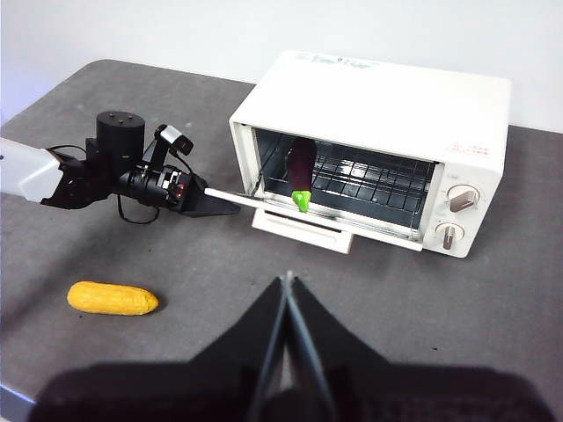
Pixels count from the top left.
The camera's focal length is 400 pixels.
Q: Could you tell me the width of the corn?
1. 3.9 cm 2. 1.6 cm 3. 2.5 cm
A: 1.
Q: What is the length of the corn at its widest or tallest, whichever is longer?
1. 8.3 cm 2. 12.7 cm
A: 2.
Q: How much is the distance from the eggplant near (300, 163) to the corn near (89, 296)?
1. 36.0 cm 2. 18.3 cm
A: 1.
